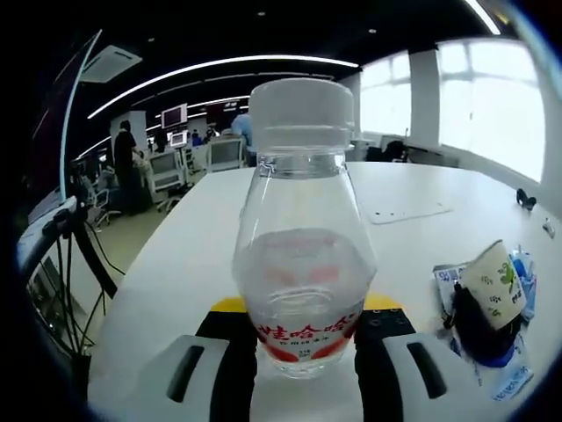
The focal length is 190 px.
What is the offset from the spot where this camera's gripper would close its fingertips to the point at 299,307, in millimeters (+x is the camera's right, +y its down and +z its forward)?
(3, -19, -65)

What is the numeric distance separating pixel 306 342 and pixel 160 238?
0.360 meters

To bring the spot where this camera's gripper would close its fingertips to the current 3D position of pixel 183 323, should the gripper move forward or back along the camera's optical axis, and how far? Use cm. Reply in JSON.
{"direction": "forward", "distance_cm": 2.1}

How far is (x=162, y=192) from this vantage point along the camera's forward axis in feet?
7.727

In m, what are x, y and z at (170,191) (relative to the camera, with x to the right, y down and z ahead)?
(-2.040, -0.400, 2.400)

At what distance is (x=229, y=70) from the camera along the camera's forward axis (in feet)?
11.195

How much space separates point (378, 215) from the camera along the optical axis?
35.9cm

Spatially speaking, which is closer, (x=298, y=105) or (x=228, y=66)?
(x=298, y=105)

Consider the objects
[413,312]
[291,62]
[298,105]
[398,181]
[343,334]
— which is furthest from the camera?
[291,62]

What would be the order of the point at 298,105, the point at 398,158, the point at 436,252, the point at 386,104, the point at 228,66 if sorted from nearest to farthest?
1. the point at 298,105
2. the point at 436,252
3. the point at 398,158
4. the point at 386,104
5. the point at 228,66

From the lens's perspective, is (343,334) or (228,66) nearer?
(343,334)

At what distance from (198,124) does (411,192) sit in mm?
5880

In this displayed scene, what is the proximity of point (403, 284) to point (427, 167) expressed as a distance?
1073mm

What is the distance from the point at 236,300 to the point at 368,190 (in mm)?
482

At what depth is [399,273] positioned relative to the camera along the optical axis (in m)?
0.212

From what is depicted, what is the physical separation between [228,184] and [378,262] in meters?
0.528

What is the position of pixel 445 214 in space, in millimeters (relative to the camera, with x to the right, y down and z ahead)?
(367, -6, 363)

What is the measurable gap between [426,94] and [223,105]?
3.306 meters

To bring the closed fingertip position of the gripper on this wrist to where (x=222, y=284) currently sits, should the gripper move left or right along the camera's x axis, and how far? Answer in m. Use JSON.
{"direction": "left", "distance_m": 0.093}

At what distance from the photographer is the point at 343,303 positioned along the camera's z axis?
0.063m

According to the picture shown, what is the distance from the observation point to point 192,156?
12.177 feet

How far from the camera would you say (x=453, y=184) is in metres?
0.624

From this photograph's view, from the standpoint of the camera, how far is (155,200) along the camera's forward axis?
7.641 ft

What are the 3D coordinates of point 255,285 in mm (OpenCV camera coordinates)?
(-16, 24, 61)

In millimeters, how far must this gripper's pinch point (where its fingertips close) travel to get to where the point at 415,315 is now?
142

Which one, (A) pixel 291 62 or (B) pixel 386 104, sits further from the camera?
(A) pixel 291 62

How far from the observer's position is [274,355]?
0.256 ft
